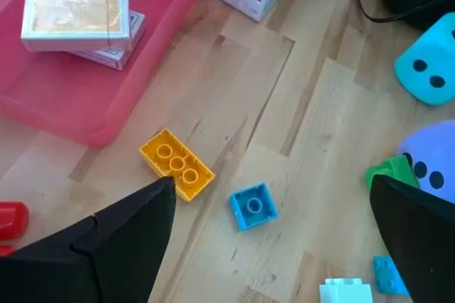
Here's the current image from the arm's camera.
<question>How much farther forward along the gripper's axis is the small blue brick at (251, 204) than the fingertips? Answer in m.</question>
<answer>Approximately 0.143 m.</answer>
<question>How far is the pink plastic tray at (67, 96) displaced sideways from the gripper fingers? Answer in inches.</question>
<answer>7.3 in to the left, roughly.</answer>
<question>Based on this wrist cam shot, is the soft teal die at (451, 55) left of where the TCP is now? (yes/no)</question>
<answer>no</answer>
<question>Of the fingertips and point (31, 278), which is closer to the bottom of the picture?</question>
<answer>Point (31, 278) is closer to the bottom edge than the fingertips.</answer>
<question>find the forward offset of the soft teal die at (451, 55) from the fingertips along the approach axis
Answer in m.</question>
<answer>0.255 m forward.</answer>
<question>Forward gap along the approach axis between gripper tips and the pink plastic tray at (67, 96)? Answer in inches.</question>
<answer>7.6 in in the pointing direction.</answer>
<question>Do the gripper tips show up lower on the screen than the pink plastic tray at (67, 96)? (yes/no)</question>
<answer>Yes.</answer>
